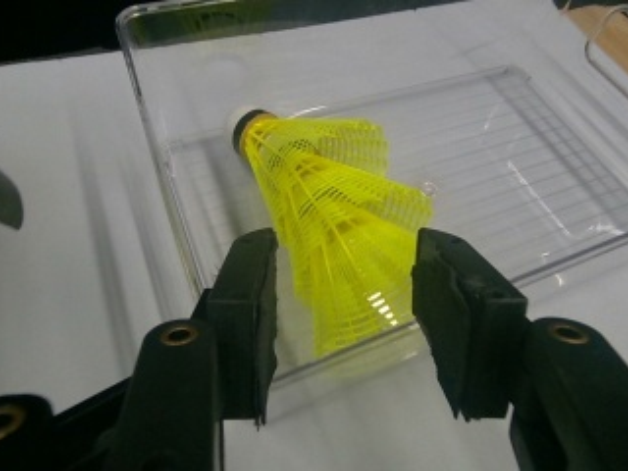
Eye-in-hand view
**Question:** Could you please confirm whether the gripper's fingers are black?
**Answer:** Yes, the gripper's fingers are black.

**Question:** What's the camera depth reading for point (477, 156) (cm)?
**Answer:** Approx. 25.4 cm.

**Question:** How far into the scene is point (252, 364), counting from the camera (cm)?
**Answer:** Approx. 7.5 cm.

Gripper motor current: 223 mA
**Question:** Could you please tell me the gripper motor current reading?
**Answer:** The gripper motor current reads 223 mA.

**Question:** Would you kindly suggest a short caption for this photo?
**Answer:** Bright yellow shuttlecock in a clear tray

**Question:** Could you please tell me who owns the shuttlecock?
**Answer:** Can't tell from the photo.

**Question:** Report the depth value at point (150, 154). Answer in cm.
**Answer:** Approx. 22.5 cm.

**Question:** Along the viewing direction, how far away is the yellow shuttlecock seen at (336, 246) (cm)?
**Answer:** Approx. 14.6 cm.

